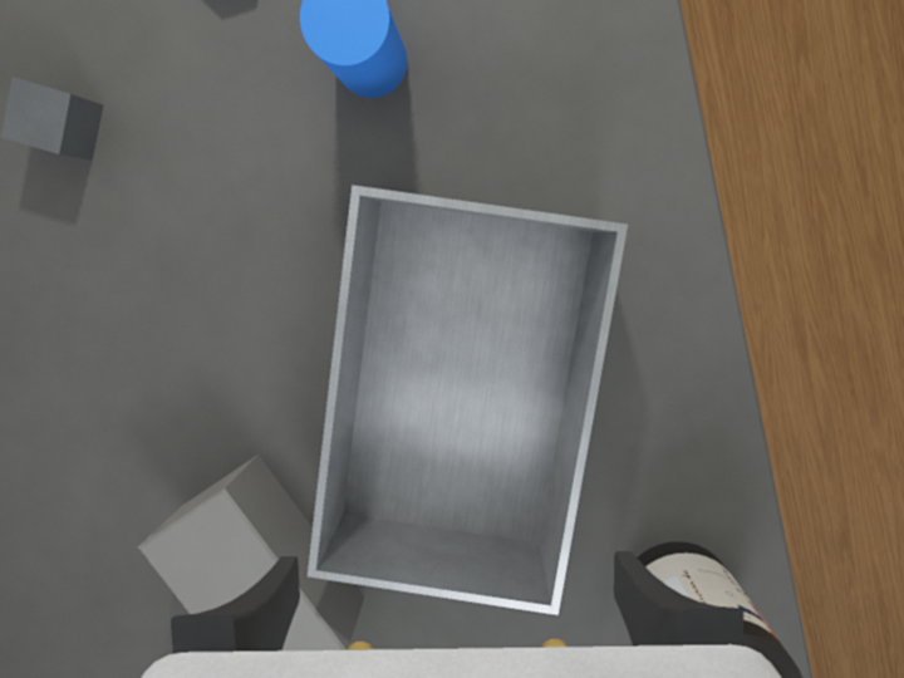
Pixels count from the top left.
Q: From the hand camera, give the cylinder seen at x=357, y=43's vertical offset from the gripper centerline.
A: up by 168 millimeters
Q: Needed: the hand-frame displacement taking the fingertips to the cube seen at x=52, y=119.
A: left by 203 millimeters, then up by 144 millimeters, then forward by 193 millimeters
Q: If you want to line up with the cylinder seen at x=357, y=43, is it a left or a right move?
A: left
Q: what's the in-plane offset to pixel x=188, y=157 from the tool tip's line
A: left by 145 millimeters, then up by 129 millimeters
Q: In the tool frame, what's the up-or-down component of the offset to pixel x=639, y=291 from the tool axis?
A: up by 56 millimeters
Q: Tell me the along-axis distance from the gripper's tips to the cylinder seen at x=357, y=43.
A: approximately 143 millimeters
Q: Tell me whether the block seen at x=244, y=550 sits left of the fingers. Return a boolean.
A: true
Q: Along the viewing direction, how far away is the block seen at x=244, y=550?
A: approximately 350 millimeters
